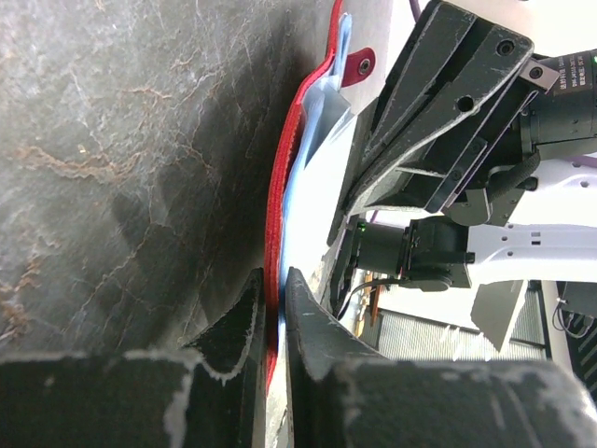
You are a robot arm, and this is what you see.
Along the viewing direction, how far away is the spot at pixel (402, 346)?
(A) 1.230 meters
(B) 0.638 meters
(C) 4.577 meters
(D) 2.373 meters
C

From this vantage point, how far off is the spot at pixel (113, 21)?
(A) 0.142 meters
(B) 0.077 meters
B

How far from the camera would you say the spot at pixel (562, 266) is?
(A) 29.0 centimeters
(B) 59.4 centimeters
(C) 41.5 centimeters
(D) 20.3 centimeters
C

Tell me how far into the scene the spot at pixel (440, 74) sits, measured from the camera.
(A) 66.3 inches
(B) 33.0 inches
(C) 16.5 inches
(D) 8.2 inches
D

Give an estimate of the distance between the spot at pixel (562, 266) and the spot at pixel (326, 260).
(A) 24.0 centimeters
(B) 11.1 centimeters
A

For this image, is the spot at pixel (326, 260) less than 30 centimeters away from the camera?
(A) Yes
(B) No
B

